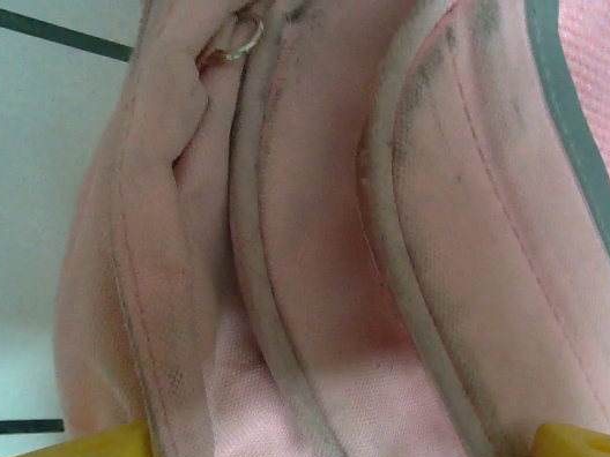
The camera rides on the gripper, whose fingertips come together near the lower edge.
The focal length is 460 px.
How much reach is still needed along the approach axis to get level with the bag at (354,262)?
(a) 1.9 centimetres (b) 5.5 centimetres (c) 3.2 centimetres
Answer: (c) 3.2 centimetres
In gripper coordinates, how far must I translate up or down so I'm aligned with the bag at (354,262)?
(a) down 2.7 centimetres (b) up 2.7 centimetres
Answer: (b) up 2.7 centimetres
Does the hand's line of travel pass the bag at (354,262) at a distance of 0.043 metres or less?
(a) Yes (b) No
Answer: (a) Yes
